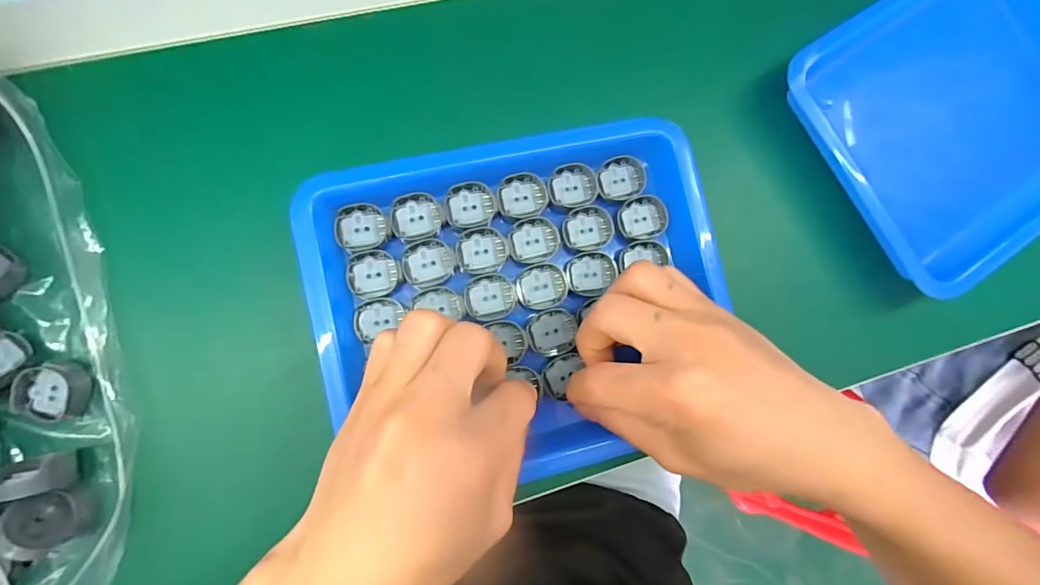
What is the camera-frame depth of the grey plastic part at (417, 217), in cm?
25.3
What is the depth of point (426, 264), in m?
0.250
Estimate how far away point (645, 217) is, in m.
0.265
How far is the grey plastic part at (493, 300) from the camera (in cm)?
25.5
